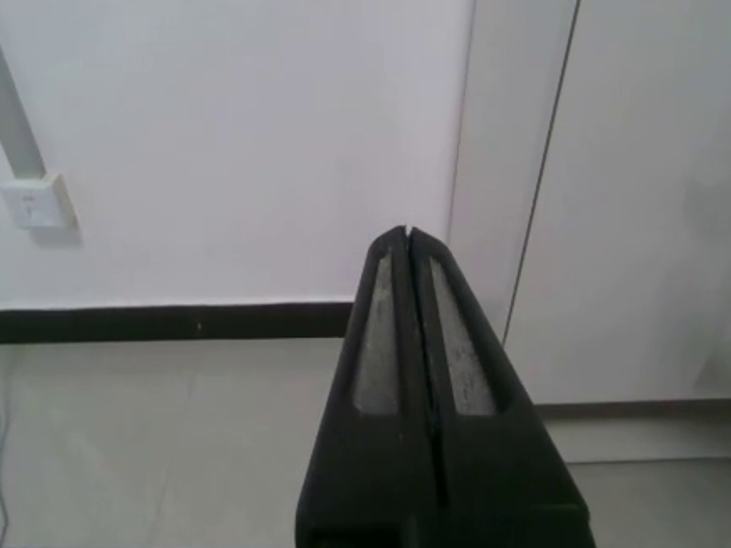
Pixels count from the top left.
**Nearer to camera: the spot at (56, 0), or the spot at (241, 205)?**
the spot at (56, 0)

**distance from the spot at (651, 19) to the spot at (241, 205)?**
52.4 centimetres

**how far away is the spot at (368, 180) from the camera in this shot**
72.7 centimetres

**Q: distance between the spot at (368, 180) and the spot at (341, 242)?**
10.3 centimetres

